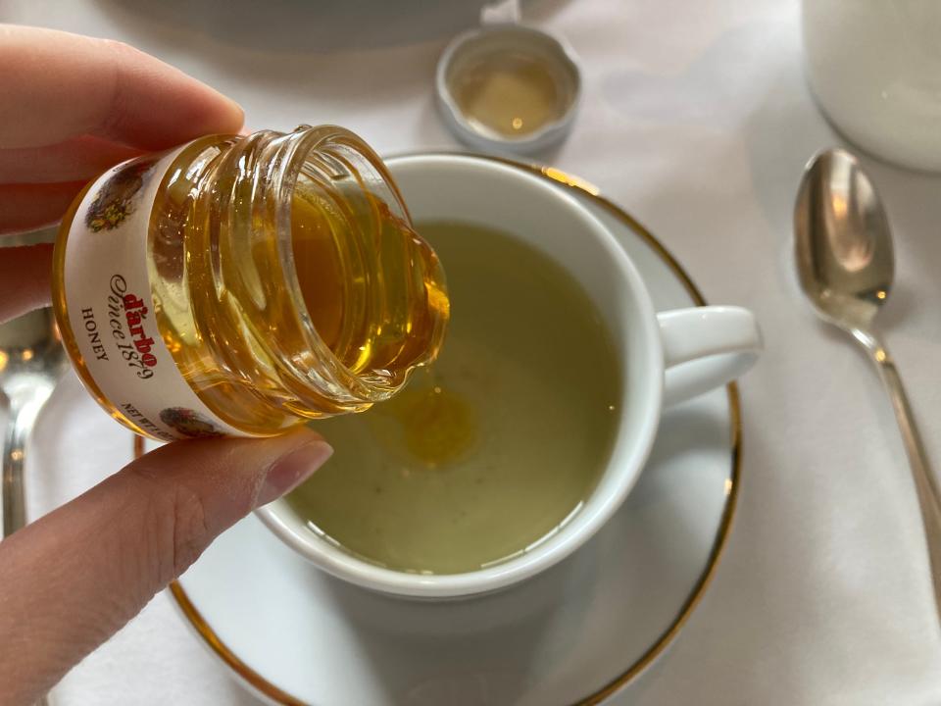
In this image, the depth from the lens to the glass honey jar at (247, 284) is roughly 215 millimeters.
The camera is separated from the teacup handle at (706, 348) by 260 millimeters.
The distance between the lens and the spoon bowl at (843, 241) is 304 millimeters.
